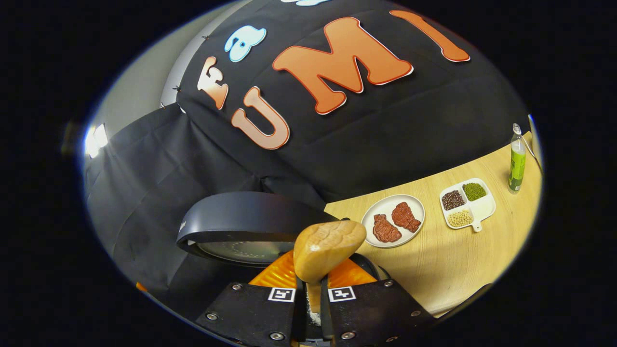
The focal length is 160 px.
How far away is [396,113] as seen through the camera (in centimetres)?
39.2

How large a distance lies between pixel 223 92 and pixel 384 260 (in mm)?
992

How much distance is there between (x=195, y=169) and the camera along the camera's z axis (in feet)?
2.372

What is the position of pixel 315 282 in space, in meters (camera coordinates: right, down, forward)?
(0.004, 0.083, 0.085)

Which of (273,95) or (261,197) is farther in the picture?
(273,95)

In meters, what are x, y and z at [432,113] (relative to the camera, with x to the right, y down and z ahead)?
(0.386, -0.225, 0.332)

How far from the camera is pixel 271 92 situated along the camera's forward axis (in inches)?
19.69

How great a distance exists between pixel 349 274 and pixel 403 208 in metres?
0.438

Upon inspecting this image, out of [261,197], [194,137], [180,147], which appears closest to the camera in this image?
[261,197]

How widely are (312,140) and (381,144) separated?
0.876 ft

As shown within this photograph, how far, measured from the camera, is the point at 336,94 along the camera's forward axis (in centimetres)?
42.9

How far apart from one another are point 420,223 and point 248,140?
2.760 ft

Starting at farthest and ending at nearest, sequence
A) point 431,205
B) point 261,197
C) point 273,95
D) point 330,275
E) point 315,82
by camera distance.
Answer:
1. point 273,95
2. point 315,82
3. point 431,205
4. point 261,197
5. point 330,275

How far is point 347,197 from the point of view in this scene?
2.454 feet

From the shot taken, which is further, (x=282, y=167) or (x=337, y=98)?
(x=282, y=167)

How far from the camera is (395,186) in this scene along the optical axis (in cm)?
55.6

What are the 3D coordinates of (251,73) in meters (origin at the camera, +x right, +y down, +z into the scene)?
(-0.233, -0.473, 0.455)

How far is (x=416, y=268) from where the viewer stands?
0.791 feet

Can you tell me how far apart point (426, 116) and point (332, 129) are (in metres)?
0.337

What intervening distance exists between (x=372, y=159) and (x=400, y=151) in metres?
0.114

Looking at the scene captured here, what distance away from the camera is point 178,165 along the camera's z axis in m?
0.643

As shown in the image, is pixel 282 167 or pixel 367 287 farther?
pixel 282 167

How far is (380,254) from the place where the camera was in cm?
35.8
